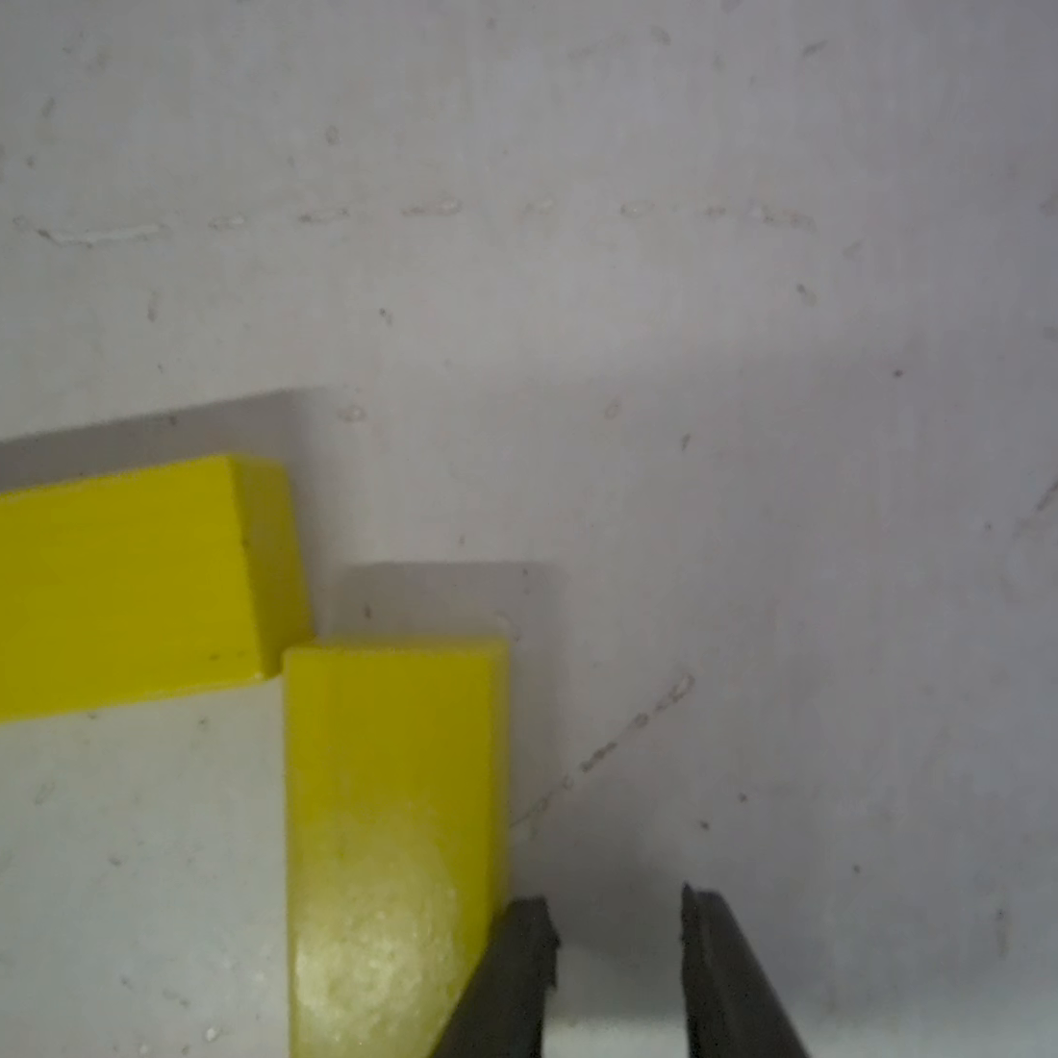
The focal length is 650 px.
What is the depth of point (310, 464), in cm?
9.9
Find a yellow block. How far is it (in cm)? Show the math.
Position in the image: (392, 711)
Opposite edges: (288, 900), (504, 896)
Size in the image = sqrt((504 - 288)^2 + (900 - 896)^2) = 216 px
Real size ≈ 2.9 cm
Distance from the camera = focal length * real size / size in the image = 650 * 2.9 / 216 = 8.7 cm
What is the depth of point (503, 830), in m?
0.10
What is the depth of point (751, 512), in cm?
9.9
